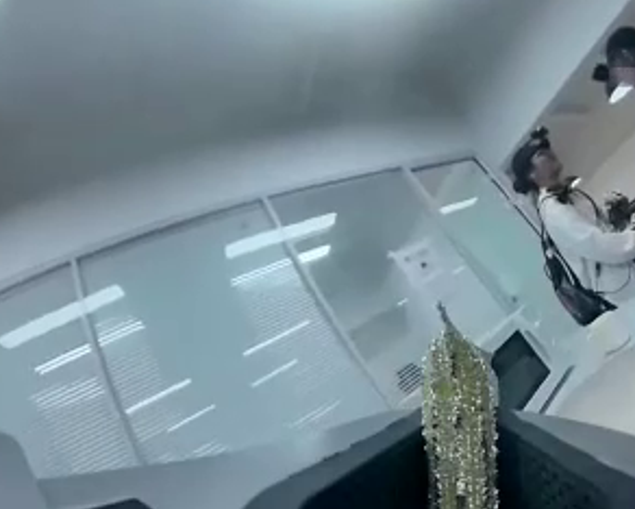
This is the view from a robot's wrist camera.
> how far away is the scrubber at (459,492) from point (229,229)
around 2.0m
> Please report the distance between the lens and point (272,355).
around 1.6m
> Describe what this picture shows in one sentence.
A tilted view of a bright room shows a glittery yellow-green object held by dark gripper jaws, with glass panels reflecting ceiling lights and people at the right.
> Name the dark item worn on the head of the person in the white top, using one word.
Cap
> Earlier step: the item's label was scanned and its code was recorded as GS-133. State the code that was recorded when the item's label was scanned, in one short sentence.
The recorded code was GS-133.
> How far is point (359,314) from me, looking through this camera?
around 1.8m
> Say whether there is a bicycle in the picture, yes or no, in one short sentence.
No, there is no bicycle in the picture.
